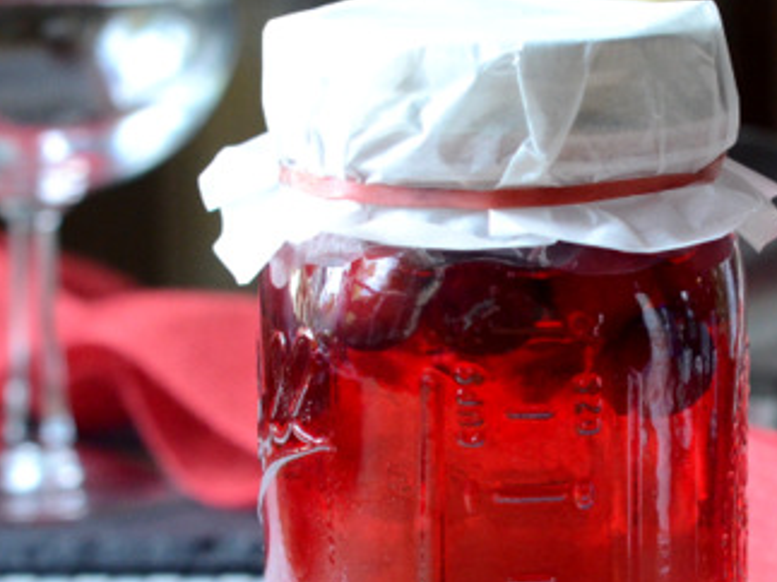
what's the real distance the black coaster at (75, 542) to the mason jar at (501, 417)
18.6 cm
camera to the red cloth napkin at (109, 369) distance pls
72.0 cm
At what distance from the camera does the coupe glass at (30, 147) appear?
67.5 cm
